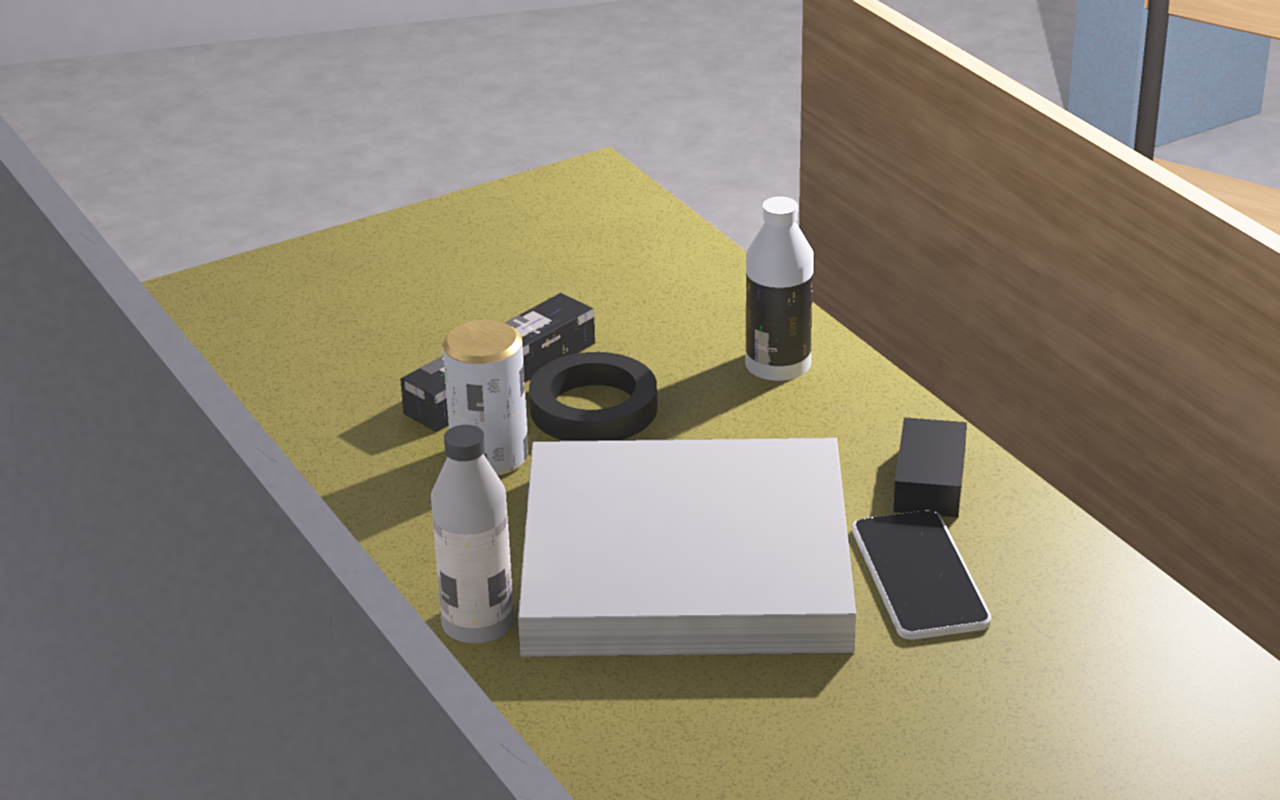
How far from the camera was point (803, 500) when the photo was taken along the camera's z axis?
1918 mm

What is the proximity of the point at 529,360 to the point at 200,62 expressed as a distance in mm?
2730

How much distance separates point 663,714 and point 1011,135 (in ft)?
2.714

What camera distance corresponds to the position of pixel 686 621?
70.84 inches

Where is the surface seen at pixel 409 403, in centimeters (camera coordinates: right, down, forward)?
(-20.3, 0.3, 209.0)

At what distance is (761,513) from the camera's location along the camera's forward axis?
190.4 centimetres

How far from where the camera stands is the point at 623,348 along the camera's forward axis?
2190 mm

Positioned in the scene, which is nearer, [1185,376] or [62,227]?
[62,227]

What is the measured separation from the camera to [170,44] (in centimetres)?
473.7

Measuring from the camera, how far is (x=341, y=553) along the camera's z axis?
1.134 metres

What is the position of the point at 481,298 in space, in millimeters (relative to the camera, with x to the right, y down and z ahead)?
(-152, -97, 2271)

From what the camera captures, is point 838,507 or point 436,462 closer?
point 838,507

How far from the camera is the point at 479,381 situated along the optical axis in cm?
196.3

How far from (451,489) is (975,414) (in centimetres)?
91.6

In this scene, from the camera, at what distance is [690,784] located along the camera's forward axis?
169.6 centimetres

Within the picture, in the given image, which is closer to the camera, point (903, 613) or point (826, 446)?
point (903, 613)

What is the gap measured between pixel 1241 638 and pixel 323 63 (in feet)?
10.360
